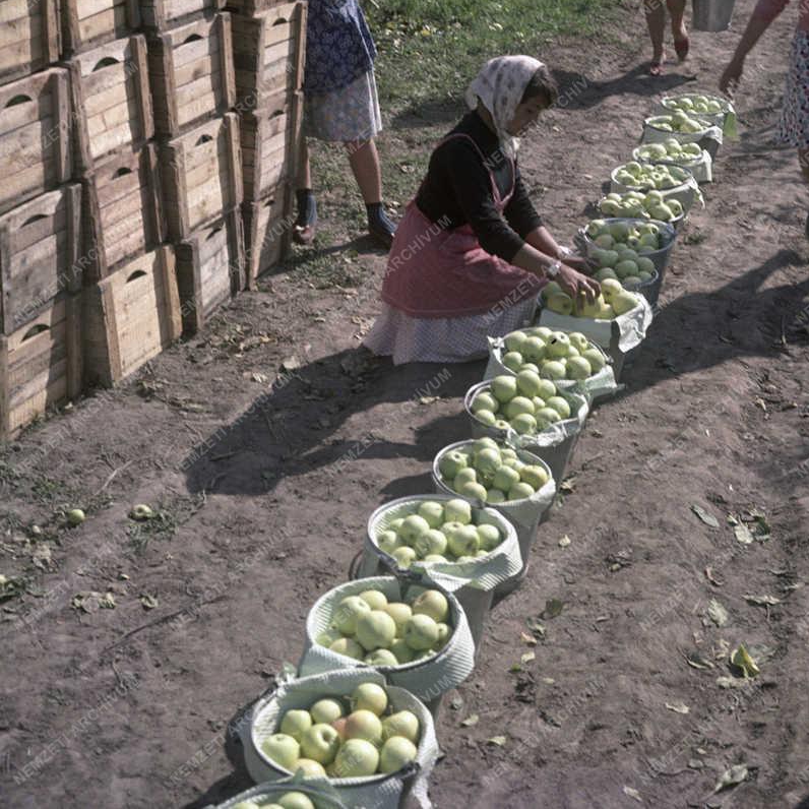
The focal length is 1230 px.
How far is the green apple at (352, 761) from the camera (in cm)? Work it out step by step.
Edge pixels: (333, 759), (380, 759)
True span ≈ 11.6 cm
Span in pixels = 380 − 333 = 47 px
Depth = focal length × true span ÷ span in pixels = 1230 × 11.6 ÷ 47 = 303.6 cm
